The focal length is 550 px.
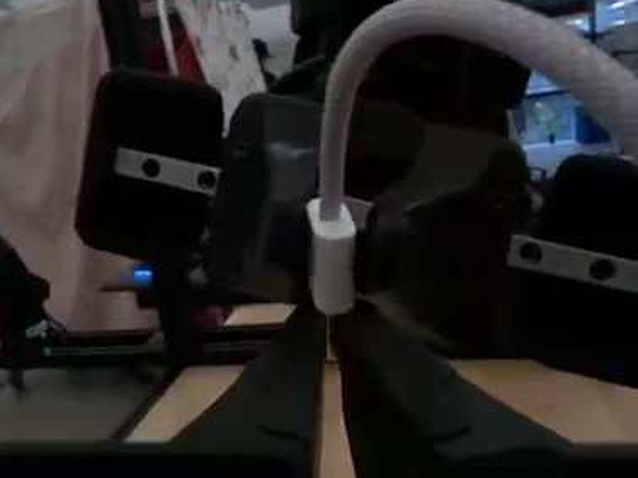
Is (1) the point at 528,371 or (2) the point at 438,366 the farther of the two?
(1) the point at 528,371

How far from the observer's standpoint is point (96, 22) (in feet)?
6.40

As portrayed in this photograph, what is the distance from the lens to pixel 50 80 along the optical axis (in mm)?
2030

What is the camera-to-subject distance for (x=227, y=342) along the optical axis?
636mm

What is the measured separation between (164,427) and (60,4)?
1.99 m

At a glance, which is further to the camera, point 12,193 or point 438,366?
point 12,193

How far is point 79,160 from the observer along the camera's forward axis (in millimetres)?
2050

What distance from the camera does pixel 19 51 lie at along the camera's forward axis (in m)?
2.04

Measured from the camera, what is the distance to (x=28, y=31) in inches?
79.20

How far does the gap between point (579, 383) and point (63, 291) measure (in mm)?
2066

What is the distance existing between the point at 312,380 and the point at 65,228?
2.27 meters

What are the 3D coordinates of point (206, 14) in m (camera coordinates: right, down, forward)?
(-0.461, -0.917, 2.194)

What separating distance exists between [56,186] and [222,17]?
3.292 feet

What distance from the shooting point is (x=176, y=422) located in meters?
0.51

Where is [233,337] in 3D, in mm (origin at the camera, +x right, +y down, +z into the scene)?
(-101, 116, 642)

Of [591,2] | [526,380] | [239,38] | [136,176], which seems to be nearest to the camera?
[136,176]

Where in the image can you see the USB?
(332, 259)

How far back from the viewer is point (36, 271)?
2152 millimetres
